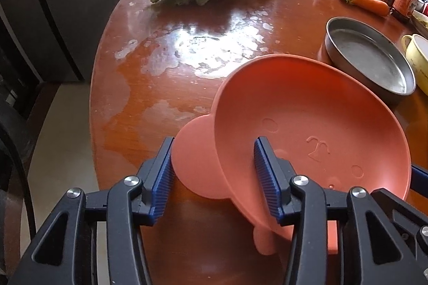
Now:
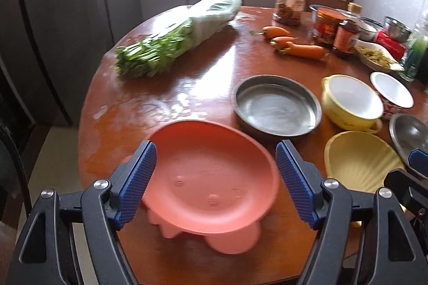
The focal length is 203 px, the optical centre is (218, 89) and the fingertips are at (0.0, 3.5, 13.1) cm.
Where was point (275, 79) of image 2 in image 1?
[359, 26]
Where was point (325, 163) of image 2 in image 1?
out of view
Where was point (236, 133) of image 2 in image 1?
[353, 82]
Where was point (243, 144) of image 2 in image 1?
[362, 99]
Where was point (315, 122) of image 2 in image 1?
[412, 81]
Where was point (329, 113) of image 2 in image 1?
[417, 75]
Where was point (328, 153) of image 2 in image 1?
out of view
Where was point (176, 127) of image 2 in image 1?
[269, 66]
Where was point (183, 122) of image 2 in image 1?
[279, 59]
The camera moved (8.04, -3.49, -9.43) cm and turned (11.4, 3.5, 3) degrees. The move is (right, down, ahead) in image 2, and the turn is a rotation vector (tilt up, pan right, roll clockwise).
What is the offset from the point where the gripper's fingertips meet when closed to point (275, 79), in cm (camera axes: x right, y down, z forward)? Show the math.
Match in image 1: (359, 26)
Lens distortion: too large to triangulate
Depth ≈ 34.6 cm
Right of the camera ≈ 10.0 cm
Down from the camera ≈ -1.7 cm
Offset = (right, down, depth) - fingertips = (10.0, -1.7, 34.6) - (0.0, 3.5, 13.1) = (10.0, -5.2, 21.5) cm
Would closing now pinch that exact spot? no
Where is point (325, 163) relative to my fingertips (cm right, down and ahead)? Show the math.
Match in image 1: out of view, so can't triangulate
Depth ≈ 20.5 cm
Right of the camera ≈ 12.8 cm
Down from the camera ≈ 8.8 cm
Offset = (right, down, depth) - fingertips = (12.8, 8.8, 20.5) - (0.0, 3.5, 13.1) = (12.8, 5.3, 7.4) cm
Would closing now pinch that exact spot? no
